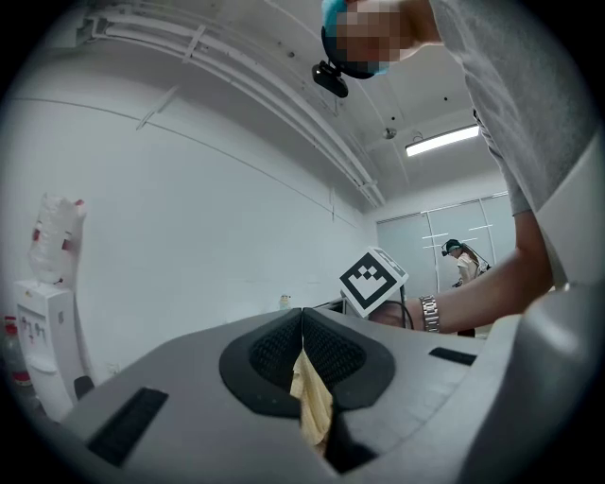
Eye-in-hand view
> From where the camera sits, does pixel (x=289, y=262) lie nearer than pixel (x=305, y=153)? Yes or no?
Yes.
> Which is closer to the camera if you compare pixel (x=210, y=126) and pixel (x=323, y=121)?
pixel (x=210, y=126)
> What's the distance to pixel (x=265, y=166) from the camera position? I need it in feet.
4.7
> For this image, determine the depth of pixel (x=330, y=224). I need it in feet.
6.8
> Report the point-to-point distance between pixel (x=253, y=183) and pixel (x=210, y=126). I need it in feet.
2.5
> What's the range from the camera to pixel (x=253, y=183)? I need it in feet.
4.2
